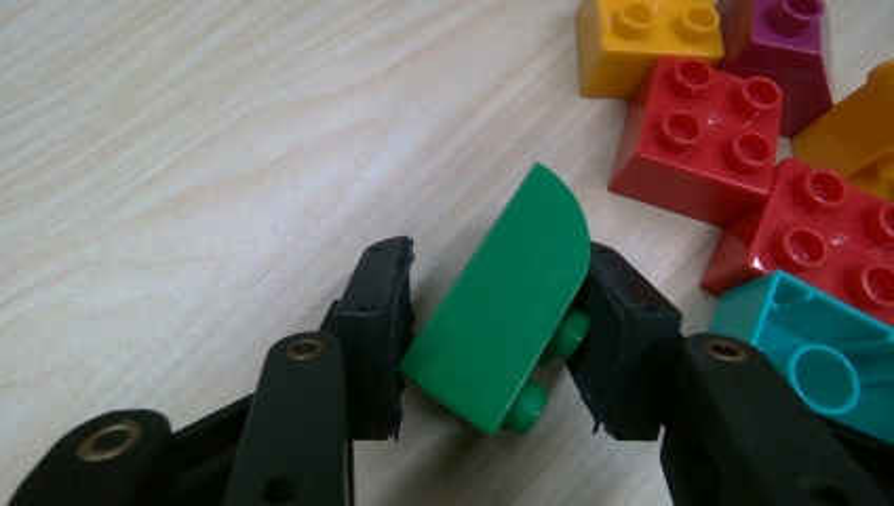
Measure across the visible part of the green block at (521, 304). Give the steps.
Actual size ≈ 2.5 cm
Edge pixels: (466, 267), (576, 342)
Size in pixels = sqrt((576 - 466)^2 + (342 - 267)^2) = 133 px
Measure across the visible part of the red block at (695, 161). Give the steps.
Actual size ≈ 3.5 cm
Edge pixels: (682, 213), (719, 72)
Size in pixels = sqrt((719 - 682)^2 + (213 - 72)^2) = 146 px
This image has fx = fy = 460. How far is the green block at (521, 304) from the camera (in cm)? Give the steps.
Depth = focal length * actual size / size in pixels = 460 * 2.5 / 133 = 8.6 cm
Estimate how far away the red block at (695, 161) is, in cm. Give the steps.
Depth = focal length * actual size / size in pixels = 460 * 3.5 / 146 = 11.0 cm
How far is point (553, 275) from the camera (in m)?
0.083
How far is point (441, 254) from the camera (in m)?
0.118
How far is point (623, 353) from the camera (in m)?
0.073
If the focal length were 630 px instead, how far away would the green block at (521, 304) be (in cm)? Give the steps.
Depth = focal length * actual size / size in pixels = 630 * 2.5 / 133 = 11.8 cm
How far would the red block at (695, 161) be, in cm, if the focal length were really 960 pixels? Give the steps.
Depth = focal length * actual size / size in pixels = 960 * 3.5 / 146 = 23.0 cm
